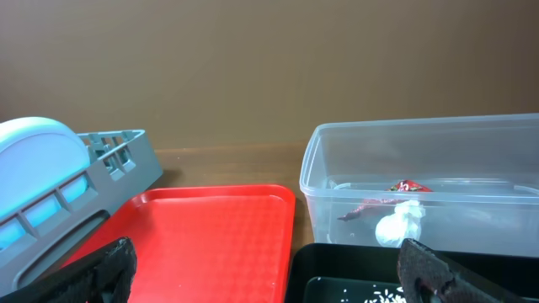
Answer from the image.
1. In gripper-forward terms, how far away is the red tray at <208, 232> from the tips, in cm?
about 23.6 centimetres
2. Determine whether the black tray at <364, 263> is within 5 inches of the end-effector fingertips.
no
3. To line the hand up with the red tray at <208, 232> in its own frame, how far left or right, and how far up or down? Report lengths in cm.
8.6 centimetres left / 19.9 centimetres down
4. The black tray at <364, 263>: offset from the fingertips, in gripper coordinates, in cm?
10.0 centimetres right / 15.3 centimetres down / 13.7 centimetres forward
